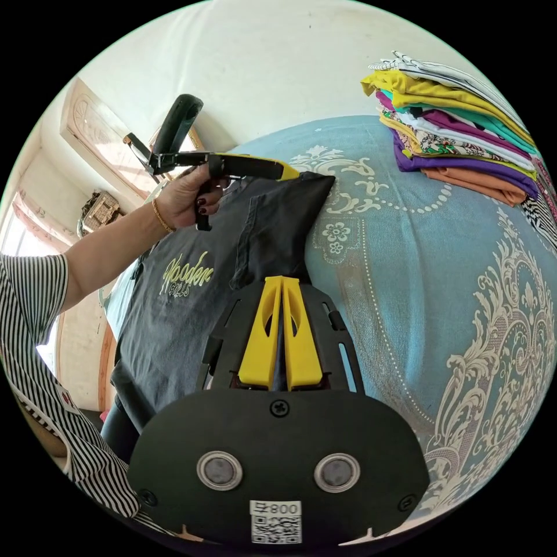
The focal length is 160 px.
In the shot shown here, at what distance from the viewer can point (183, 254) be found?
0.321 meters

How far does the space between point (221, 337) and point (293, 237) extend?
0.514 feet

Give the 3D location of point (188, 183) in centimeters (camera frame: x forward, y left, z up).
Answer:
(16.3, 11.1, 12.4)

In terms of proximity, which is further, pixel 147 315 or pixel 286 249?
pixel 147 315

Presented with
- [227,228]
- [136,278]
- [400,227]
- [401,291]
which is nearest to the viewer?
[401,291]

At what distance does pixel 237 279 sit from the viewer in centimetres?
21.4

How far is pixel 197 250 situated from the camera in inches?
11.74

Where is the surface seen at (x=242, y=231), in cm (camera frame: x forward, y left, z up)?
(25.2, 5.6, 8.4)

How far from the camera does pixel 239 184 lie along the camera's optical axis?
327 millimetres

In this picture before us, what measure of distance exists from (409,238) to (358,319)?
0.367 ft

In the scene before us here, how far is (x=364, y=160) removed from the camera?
223 mm

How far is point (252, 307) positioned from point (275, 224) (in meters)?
0.164

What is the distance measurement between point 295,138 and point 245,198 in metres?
0.287

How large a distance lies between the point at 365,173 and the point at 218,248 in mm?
281

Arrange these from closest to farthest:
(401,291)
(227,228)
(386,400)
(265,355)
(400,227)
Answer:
1. (265,355)
2. (386,400)
3. (401,291)
4. (400,227)
5. (227,228)

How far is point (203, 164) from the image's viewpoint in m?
0.160

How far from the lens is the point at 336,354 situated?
6.7cm

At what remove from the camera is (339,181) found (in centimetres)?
22.5

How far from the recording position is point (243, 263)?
22.0 cm

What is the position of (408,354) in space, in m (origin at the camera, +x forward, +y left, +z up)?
(0.104, -0.113, -0.062)

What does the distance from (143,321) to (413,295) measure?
0.481m

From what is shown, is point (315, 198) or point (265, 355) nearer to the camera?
point (265, 355)
